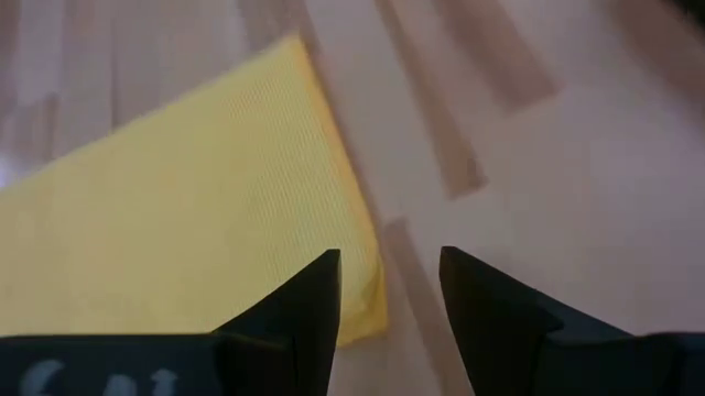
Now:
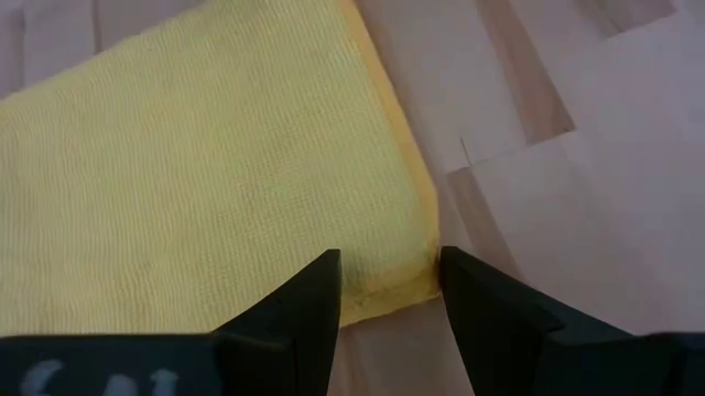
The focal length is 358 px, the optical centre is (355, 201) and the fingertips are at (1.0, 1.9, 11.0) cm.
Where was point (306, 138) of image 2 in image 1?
[278, 192]
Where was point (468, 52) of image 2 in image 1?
[405, 125]
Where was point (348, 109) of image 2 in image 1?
[309, 168]
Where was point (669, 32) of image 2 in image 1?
[555, 108]
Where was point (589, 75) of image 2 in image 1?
[499, 141]
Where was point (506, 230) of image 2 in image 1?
[430, 272]
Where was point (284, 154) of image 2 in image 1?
[262, 208]
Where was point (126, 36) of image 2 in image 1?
[137, 116]
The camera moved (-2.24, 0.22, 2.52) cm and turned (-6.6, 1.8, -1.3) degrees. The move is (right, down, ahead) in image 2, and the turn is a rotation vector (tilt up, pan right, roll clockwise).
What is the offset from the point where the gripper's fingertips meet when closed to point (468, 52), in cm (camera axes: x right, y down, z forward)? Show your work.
In image 1: (405, 125)
Lens distortion: small
With the camera's turn undone = (405, 125) rotated by (6.6, -1.8, 1.3) degrees = (397, 82)
Disparity in x = 397 - 468 = -71 px
Pixels from centre = 397 - 355 = 42 px
Depth = (focal length · move right - pixels from centre · move ahead) / disparity = (358 · (-2.24) - 42 · 2.52) / (-71) = (-801.92 - 105.84) / (-71) = -907.76 / (-71) = 12.8 cm
Right of the camera = (x - centre x) · depth / focal length = (468 - 355) · 12.8 / 358 = 4.0 cm
Down from the camera = (y - centre y) · depth / focal length = (52 - 201) · 12.8 / 358 = -5.3 cm
From the fingertips = (right, down, depth) - fingertips = (4.0, -5.3, 12.8) - (1.0, 1.9, 11.0) = (3.0, -7.2, 1.8) cm
If I closed now, would that point be between the fingertips? no
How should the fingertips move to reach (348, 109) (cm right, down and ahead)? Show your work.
In image 1: (309, 168)
Lens distortion: small
With the camera's turn undone = (309, 168) rotated by (6.6, -1.8, 1.3) degrees = (298, 124)
Disparity in x = 298 - 348 = -50 px
Pixels from centre = 298 - 355 = -57 px
Depth = (focal length · move right - pixels from centre · move ahead) / disparity = (358 · (-2.24) - (-57) · 2.52) / (-50) = (-801.92 - (-143.64)) / (-50) = -658.28 / (-50) = 13.2 cm
Right of the camera = (x - centre x) · depth / focal length = (348 - 355) · 13.2 / 358 = -0.3 cm
Down from the camera = (y - centre y) · depth / focal length = (109 - 201) · 13.2 / 358 = -3.4 cm
From the fingertips = (right, down, depth) - fingertips = (-0.3, -3.4, 13.2) - (1.0, 1.9, 11.0) = (-1.3, -5.3, 2.2) cm
If I closed now, would that point be between the fingertips? no
